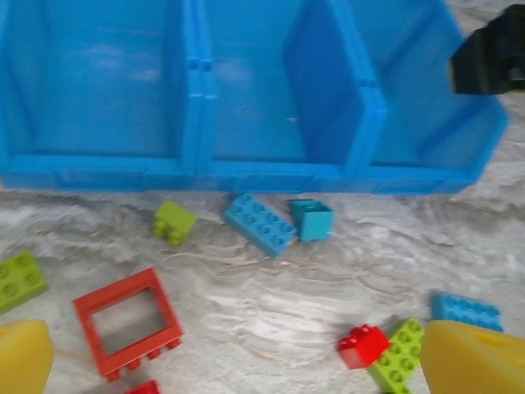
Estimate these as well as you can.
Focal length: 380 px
1. To place the green brick @ column 4, row 286 at the light blue brick @ column 248, row 215, would a person move it down or up in the picture?
1) up
2) down
1
2. If the robot picked up the green brick @ column 4, row 286 and carried it over to the yellow-green brick @ column 173, row 223, would it move up or down in the image?
1) up
2) down
1
3. In the frame, is the yellow-green brick @ column 173, row 223 right or left of the jaws?
1) left
2) right
1
4. Which horizontal direction does the yellow-green brick @ column 173, row 223 take toward the green brick @ column 4, row 286 in this image, right or left?
1) right
2) left
2
5. Which lateral side of the fingertips, as seen in the photo, is the light blue brick @ column 248, row 215 on?
1) right
2) left
1
